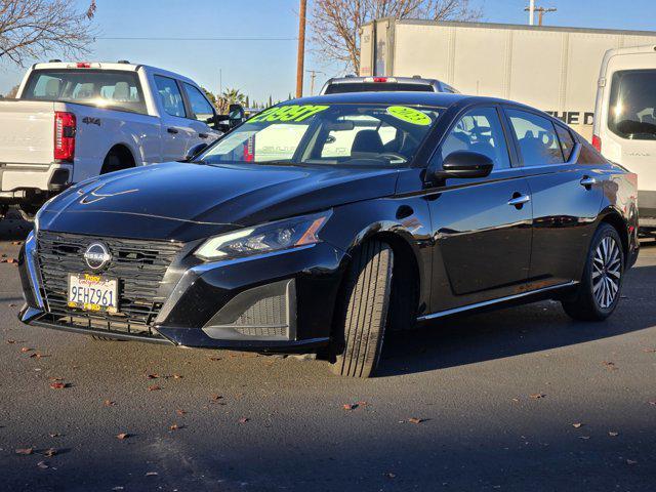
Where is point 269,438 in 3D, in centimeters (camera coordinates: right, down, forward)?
(-25, 82, 446)

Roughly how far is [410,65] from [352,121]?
12.4 m

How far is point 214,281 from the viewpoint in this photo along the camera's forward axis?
493 cm

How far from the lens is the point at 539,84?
1930 cm

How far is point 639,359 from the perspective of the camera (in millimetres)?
6348

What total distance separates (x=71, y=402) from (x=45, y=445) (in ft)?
2.20

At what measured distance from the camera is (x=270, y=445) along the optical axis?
436 cm

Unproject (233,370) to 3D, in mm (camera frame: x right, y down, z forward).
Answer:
(-512, 673, 5668)

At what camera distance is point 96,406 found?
4.88 m

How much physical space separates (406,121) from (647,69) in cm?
694

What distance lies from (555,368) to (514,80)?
13846 mm

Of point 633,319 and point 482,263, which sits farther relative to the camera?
point 633,319

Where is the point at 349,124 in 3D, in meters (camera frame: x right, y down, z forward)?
(0.13, -0.76, 6.54)

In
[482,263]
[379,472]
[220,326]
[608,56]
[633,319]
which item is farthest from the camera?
[608,56]

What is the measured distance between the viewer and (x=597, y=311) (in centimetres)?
748

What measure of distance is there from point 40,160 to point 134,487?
7311 millimetres

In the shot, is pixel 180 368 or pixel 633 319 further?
pixel 633 319

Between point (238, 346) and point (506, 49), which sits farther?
point (506, 49)

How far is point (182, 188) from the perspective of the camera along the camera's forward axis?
5.50m

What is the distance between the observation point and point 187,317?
498 cm

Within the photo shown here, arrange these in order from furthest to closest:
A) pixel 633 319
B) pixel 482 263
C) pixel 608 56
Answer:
pixel 608 56
pixel 633 319
pixel 482 263

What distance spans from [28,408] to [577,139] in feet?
14.8

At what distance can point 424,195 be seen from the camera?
5.79 m
